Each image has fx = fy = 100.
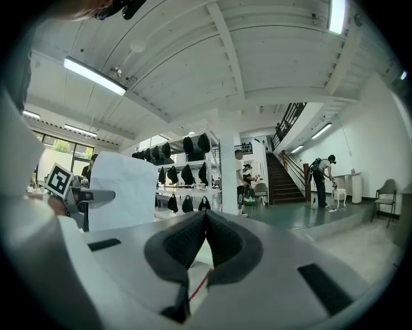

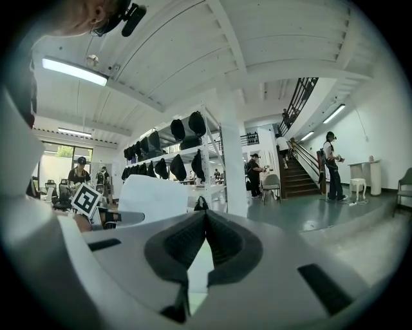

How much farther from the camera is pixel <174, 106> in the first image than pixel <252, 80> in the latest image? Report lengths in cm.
82
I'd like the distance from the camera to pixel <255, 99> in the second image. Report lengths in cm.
504
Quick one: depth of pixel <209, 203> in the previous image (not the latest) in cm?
110
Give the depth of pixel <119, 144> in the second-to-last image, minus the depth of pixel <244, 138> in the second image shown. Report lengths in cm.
-198
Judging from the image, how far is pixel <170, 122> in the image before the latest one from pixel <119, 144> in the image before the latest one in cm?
370
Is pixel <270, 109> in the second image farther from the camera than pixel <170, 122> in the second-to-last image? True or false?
true
